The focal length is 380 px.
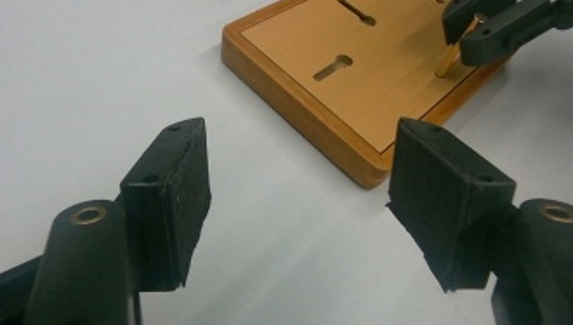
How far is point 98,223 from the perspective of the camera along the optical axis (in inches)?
2.86

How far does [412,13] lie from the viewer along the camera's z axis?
0.849 ft

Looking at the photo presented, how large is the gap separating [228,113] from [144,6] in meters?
0.103

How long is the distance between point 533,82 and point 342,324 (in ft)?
0.767

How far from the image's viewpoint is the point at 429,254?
92mm

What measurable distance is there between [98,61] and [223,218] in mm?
119

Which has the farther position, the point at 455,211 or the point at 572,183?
the point at 572,183

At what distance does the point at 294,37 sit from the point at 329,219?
10.9cm

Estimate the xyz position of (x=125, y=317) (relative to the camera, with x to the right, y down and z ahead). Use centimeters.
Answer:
(-2.3, 2.2, 5.3)

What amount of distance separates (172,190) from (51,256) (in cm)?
2.5

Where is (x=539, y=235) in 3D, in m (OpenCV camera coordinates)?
(0.045, 0.013, 0.068)

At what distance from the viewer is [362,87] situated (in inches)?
8.26

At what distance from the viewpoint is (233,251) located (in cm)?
16.5

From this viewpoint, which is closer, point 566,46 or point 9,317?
point 9,317

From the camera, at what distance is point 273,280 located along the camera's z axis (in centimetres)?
16.1

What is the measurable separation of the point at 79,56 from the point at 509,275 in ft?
0.742

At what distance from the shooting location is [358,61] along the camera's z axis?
8.68 inches

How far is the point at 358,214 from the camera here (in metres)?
0.188

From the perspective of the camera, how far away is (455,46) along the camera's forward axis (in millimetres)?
212

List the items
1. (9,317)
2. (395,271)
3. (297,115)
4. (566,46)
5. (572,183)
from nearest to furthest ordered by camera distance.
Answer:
(9,317) → (395,271) → (297,115) → (572,183) → (566,46)

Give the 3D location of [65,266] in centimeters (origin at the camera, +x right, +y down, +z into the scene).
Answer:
(-3.7, 1.8, 6.2)

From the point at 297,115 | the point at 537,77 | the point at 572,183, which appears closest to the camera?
the point at 297,115

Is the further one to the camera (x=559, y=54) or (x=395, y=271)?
(x=559, y=54)
